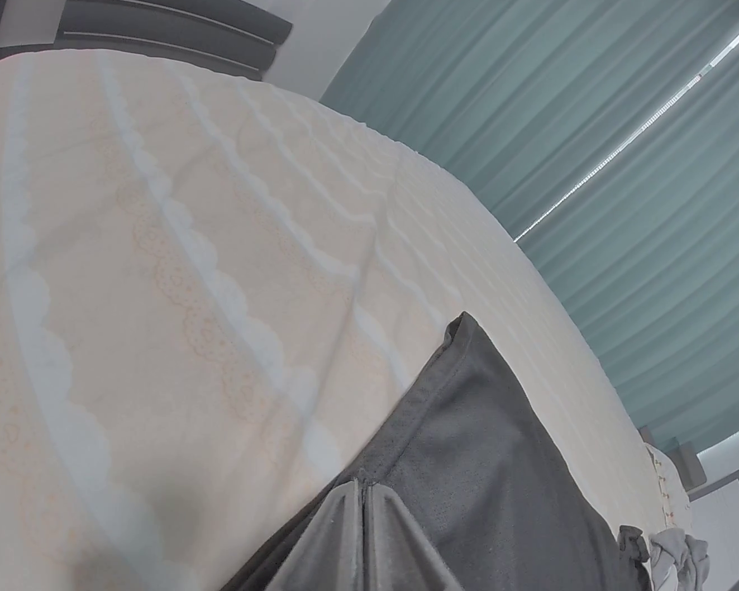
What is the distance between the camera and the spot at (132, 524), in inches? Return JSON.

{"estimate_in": 2.0}

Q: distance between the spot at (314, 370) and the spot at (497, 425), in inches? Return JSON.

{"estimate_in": 5.5}

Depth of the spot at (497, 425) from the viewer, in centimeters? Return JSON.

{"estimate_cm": 18.1}

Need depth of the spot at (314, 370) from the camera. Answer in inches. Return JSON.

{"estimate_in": 5.0}

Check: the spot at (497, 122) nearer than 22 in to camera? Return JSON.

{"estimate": false}

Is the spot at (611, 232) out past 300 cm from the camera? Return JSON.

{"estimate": false}

